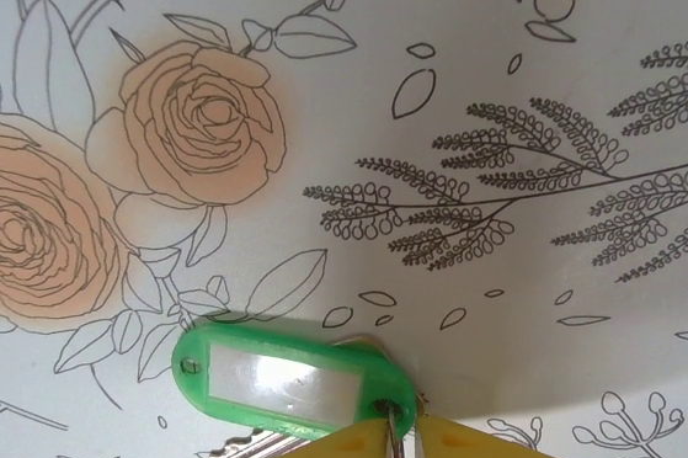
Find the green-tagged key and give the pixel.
<288, 385>

